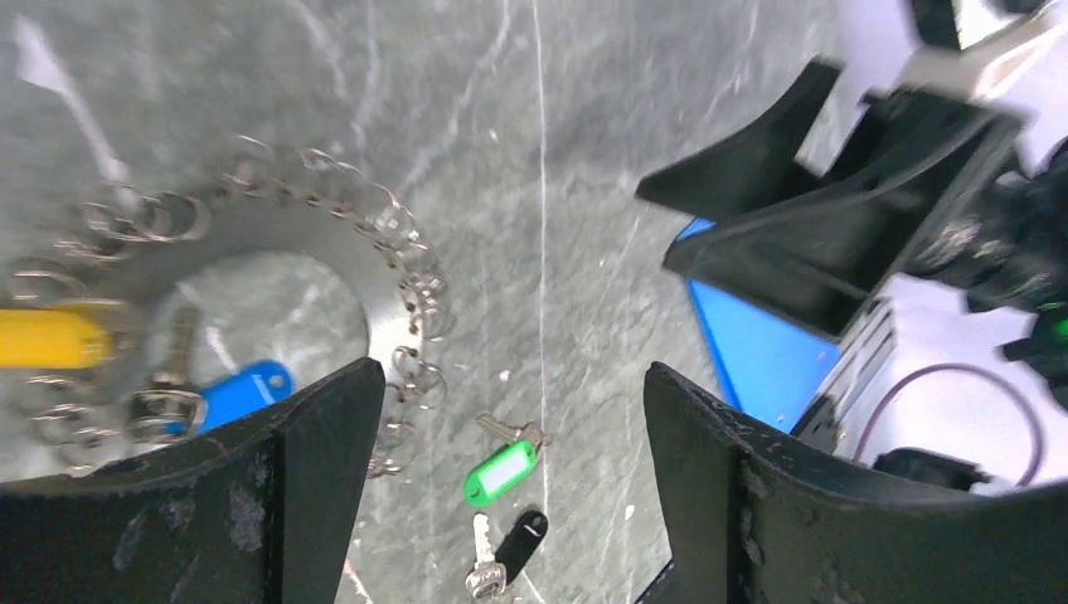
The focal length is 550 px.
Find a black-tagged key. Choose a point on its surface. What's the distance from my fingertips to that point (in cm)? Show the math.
Where the fingertips would meet: at (510, 369), depth ≈ 14.9 cm
Black-tagged key: at (524, 537), depth ≈ 32.3 cm
Ahead = object depth − fingertip depth = 32.3 − 14.9 = 17.4 cm
Right of the fingertips ≈ 0.1 cm
Down from the fingertips ≈ 12.1 cm
Straight-line distance = √(ahead² + right² + down²) = √(17.4² + 0.1² + 12.1²) = 21.2 cm
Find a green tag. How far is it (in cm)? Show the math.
Pixel: (505, 468)
Edge pixels: (465, 498), (533, 448)
Span in the image = √((533 − 465)² + (498 − 448)²) = 84 px
Real span ≈ 4.8 cm
Depth = focal length × real span ÷ span in the image = 550 × 4.8 ÷ 84 = 31.4 cm
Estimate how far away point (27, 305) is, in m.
0.179
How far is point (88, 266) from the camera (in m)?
0.188
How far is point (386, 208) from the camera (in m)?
0.254
